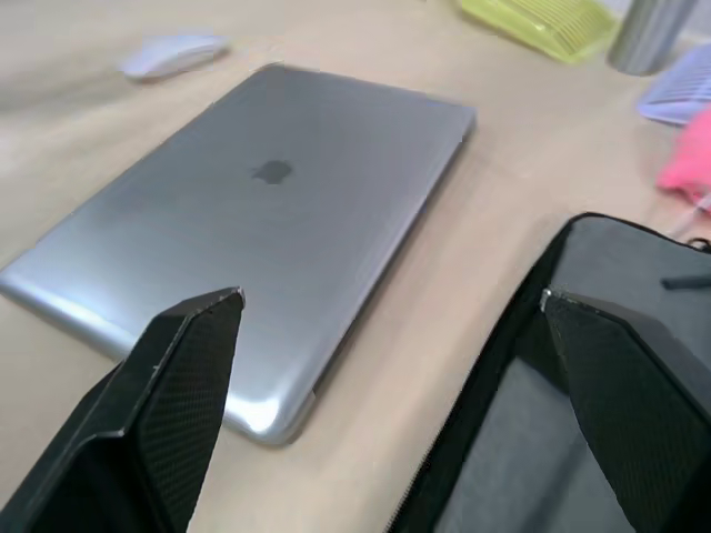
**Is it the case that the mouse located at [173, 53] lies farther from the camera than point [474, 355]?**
Yes

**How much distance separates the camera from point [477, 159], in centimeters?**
33.5 cm

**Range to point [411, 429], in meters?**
0.204 m

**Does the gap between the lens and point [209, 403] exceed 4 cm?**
Yes

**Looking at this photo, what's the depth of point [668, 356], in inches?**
2.6 in

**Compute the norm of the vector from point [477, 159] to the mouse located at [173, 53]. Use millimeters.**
329 mm

